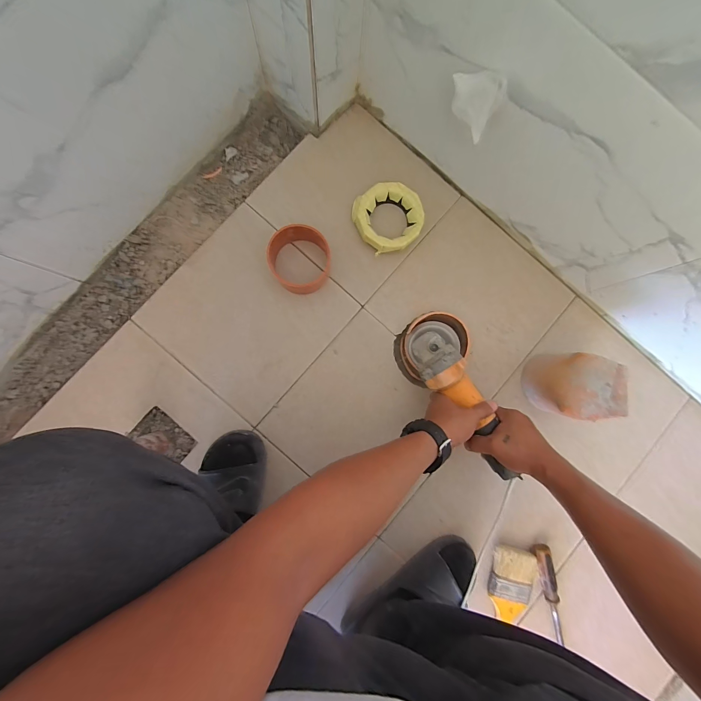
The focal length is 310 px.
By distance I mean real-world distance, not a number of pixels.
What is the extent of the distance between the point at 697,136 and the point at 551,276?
0.294 metres

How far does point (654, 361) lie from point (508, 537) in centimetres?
43.7

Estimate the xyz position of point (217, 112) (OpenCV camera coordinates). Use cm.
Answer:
(-22.7, -40.6, 52.6)

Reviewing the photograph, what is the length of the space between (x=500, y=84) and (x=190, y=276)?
0.544m

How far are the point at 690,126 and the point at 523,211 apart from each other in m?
0.239

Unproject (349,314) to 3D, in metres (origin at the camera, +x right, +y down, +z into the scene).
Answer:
(-0.003, -0.068, 0.579)

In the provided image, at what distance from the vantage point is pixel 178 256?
1.925ft

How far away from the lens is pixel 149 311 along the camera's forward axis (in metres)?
0.555

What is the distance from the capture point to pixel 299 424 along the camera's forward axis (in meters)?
0.562

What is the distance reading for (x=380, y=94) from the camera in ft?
1.804

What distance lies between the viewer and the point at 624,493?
1.914ft

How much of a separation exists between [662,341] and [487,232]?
358 mm

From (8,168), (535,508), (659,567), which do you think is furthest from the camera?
(535,508)

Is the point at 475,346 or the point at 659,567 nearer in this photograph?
the point at 659,567

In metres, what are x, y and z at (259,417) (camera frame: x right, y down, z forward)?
(-0.164, 0.121, 0.558)

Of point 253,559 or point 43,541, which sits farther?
point 253,559

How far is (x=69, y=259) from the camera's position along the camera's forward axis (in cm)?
49.1

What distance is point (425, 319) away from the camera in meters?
0.576

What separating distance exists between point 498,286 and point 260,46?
0.565 meters

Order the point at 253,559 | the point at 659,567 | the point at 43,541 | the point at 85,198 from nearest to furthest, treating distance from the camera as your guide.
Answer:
the point at 43,541 → the point at 253,559 → the point at 659,567 → the point at 85,198

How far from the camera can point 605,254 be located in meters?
0.490

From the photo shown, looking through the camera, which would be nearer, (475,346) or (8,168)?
(8,168)

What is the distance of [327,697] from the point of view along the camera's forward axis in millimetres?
218
